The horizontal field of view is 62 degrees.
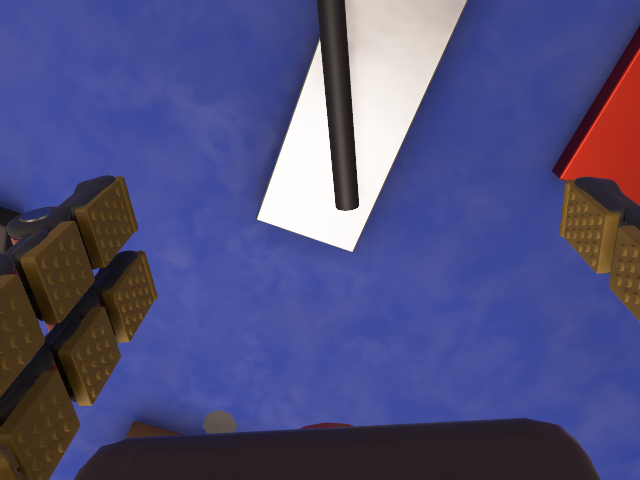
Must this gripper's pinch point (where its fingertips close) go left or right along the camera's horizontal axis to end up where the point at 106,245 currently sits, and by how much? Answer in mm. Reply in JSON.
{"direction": "left", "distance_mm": 68}

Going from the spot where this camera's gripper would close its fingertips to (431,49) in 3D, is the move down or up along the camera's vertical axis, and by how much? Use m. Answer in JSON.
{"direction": "up", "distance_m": 0.108}

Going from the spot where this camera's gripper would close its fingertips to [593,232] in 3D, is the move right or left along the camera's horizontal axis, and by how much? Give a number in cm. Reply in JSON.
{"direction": "right", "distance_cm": 6.5}

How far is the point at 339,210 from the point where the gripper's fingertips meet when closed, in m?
0.20

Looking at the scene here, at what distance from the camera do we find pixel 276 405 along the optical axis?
485 millimetres

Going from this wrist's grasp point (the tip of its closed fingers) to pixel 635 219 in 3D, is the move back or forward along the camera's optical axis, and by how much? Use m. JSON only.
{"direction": "back", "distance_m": 0.037}

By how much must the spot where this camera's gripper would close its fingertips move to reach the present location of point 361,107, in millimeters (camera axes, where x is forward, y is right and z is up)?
(166, 18, 78)

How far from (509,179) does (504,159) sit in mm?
16

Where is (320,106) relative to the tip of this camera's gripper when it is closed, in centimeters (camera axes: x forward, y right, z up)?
(16.7, -0.8, 7.9)

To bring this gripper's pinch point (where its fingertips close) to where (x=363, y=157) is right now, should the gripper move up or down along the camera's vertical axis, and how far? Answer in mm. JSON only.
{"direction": "up", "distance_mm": 49}

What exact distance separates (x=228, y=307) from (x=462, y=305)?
191 millimetres

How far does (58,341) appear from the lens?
5.20 inches

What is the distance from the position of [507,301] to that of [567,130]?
0.14m

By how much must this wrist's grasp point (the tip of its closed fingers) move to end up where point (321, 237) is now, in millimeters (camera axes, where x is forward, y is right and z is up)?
(209, -7, -4)

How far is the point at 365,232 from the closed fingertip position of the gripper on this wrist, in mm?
236

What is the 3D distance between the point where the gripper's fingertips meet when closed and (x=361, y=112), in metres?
0.18

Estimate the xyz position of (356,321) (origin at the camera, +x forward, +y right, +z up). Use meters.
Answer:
(0.440, 0.030, -0.067)

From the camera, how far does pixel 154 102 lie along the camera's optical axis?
1.189 feet

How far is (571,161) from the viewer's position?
0.36 m

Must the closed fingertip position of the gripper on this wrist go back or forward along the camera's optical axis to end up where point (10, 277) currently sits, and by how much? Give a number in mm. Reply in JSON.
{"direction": "back", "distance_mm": 59}
